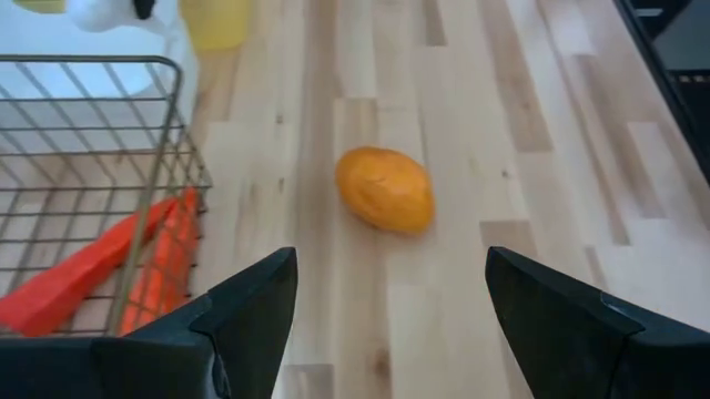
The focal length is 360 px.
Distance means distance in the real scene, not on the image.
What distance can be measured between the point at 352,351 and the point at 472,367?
91 millimetres

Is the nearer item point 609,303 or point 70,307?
point 609,303

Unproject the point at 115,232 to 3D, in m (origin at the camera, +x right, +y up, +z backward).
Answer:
(-0.199, -0.024, -0.293)

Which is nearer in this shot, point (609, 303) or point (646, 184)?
point (609, 303)

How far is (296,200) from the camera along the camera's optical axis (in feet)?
1.088

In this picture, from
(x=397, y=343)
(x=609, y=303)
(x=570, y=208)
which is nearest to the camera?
(x=609, y=303)

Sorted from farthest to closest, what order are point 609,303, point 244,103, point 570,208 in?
point 244,103 > point 570,208 > point 609,303

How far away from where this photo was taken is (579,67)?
1.347 ft

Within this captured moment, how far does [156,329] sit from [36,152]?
1.318 ft

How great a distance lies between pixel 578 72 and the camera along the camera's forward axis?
407mm

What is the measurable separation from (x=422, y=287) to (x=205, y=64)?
33.7 cm

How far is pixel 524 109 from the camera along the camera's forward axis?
38.2 centimetres

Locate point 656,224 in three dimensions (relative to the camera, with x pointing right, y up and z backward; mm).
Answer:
(272, -20, -324)

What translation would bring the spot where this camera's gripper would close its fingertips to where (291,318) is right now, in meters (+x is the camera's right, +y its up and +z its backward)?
(-0.029, -0.013, 0.011)

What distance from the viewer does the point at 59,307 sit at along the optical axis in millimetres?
271

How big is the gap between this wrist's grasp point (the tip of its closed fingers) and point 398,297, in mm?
194

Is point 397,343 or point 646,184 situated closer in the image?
point 397,343

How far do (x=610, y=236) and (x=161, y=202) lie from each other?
401mm

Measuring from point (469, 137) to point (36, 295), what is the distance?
38.9 centimetres

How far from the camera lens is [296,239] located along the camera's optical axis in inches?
12.38

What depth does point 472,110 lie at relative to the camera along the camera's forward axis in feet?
1.244

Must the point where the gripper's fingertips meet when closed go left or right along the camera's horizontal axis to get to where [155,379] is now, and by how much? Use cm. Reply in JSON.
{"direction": "left", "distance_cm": 3.6}

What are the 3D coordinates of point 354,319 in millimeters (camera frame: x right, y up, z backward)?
(-3, -93, -286)

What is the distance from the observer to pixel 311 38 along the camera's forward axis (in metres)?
0.424

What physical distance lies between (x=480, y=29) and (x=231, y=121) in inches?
12.39

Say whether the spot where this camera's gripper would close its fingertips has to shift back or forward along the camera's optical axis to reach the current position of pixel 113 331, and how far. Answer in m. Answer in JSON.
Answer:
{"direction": "forward", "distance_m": 0.058}

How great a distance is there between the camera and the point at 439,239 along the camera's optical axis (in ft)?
1.035
